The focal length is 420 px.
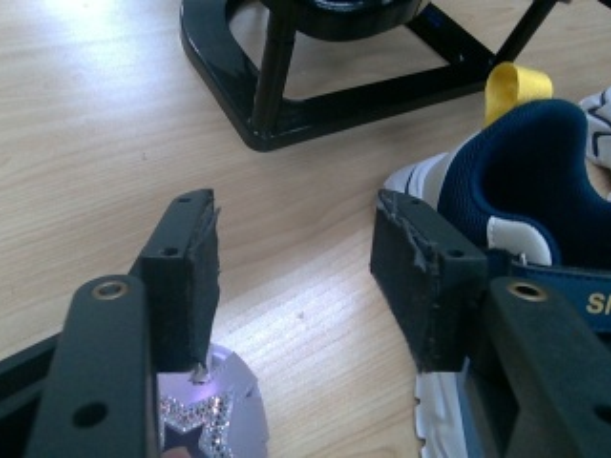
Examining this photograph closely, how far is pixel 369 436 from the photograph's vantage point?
7.67 inches

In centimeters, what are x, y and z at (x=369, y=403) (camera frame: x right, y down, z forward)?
(3.0, 8.5, 20.4)

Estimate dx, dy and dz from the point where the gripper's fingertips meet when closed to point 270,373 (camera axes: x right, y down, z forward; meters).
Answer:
(-0.012, 0.074, 0.092)

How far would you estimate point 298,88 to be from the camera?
0.326 m

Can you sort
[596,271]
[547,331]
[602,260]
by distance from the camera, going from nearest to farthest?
1. [547,331]
2. [596,271]
3. [602,260]

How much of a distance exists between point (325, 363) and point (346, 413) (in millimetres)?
25

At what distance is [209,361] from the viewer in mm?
157

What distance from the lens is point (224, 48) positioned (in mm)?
315

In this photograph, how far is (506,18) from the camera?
483 millimetres

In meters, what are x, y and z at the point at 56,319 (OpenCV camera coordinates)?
(-0.119, 0.043, 0.187)

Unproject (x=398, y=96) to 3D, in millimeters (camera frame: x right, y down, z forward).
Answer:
(72, -104, 332)

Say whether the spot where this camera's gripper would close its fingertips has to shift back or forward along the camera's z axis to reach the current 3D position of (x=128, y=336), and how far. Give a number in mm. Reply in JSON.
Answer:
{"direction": "back", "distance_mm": 47}

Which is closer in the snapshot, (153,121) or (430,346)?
(430,346)

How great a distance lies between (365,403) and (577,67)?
0.434m

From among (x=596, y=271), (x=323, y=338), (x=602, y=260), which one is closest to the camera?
(x=596, y=271)

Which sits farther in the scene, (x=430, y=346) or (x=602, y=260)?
(x=602, y=260)

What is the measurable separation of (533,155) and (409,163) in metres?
0.106

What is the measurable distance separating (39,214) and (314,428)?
0.182 metres

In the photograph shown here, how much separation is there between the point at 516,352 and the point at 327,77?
0.314 meters

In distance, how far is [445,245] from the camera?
85 millimetres

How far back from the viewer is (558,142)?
0.203 m

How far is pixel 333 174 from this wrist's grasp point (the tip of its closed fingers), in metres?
0.180

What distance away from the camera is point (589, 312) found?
152mm

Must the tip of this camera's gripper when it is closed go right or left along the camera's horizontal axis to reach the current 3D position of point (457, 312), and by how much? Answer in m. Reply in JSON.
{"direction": "right", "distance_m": 0.034}

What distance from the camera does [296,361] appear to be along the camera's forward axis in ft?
0.675

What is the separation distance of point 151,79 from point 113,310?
27.2 centimetres

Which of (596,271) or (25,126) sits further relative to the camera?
(25,126)
